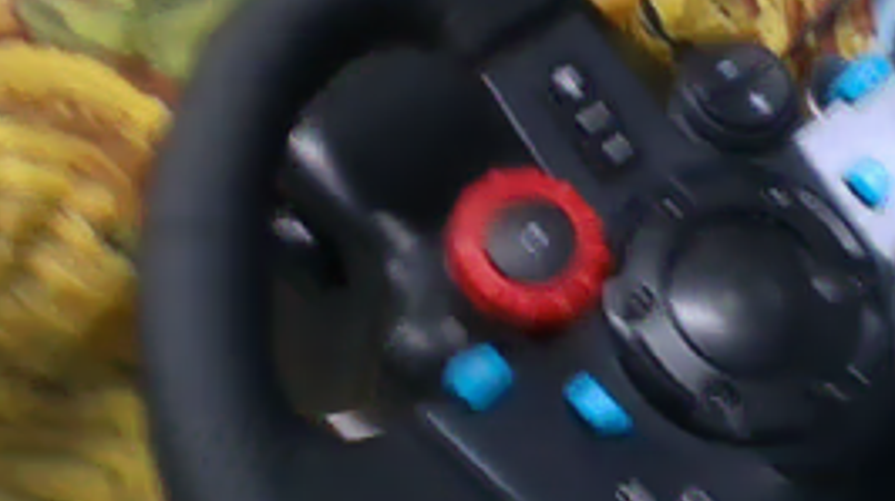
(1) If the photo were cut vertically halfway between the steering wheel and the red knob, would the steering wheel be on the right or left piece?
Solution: right
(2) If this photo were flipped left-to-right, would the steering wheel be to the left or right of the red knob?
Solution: left
